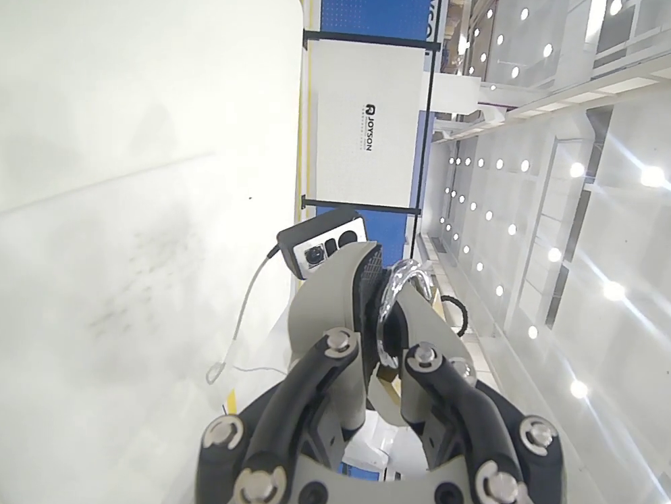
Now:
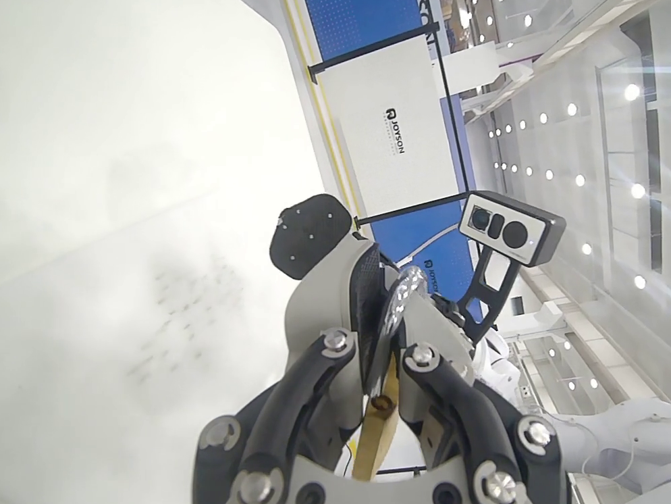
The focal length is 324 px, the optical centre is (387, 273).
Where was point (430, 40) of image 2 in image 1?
[427, 53]
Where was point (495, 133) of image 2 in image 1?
[455, 161]
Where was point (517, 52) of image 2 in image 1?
[497, 96]
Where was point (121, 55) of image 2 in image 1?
[164, 0]
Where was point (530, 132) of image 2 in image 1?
[484, 171]
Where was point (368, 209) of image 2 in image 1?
[319, 193]
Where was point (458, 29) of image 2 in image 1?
[453, 52]
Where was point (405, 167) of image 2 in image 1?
[366, 165]
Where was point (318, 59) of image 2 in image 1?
[316, 26]
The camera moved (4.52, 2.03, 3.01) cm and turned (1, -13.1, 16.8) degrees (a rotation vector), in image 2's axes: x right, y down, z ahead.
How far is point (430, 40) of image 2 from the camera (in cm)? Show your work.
Match in image 1: (427, 53)
Lens distortion: too large to triangulate
Estimated depth ~ 253.6 cm
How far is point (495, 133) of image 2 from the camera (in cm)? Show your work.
Match in image 1: (455, 161)
Lens distortion: small
Corrected for the turn = (455, 161) rotated by (-1, 13.1, -16.8) degrees = (498, 133)
Disparity in x = 498 - 495 = 3 px, too small to triangulate
Estimated depth ~ 783.2 cm
